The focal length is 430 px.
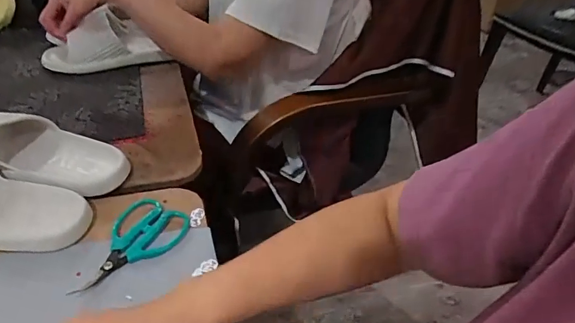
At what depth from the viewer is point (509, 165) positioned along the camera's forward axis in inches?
10.07

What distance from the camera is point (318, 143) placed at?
940mm

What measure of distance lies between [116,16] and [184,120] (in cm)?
34.2

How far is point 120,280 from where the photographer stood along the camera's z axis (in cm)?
43.9

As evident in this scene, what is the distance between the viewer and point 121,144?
61.6cm

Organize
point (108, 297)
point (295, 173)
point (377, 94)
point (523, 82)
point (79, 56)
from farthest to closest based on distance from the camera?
point (523, 82), point (295, 173), point (377, 94), point (79, 56), point (108, 297)

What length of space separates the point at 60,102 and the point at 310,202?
24.01 inches

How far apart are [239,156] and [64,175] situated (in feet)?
1.358

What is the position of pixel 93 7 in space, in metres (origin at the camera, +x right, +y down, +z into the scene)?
(-0.396, -0.313, 0.855)

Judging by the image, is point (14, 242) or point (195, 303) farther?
point (14, 242)

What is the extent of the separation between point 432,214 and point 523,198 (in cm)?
7.2

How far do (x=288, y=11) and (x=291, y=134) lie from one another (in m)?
0.236

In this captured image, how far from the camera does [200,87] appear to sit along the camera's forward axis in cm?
102.9

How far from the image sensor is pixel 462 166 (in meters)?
0.290

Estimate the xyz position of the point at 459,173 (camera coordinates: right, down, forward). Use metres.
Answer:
(0.109, 0.008, 0.289)

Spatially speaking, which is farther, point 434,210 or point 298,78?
point 298,78

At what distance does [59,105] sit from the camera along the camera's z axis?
700 mm

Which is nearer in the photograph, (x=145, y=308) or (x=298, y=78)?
(x=145, y=308)

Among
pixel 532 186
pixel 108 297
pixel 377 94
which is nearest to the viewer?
pixel 532 186

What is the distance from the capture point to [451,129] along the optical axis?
1.217m

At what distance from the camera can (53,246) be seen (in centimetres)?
47.0

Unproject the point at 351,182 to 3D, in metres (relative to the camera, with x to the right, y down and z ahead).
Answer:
(0.159, 0.054, 1.124)

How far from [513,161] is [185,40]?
595 millimetres
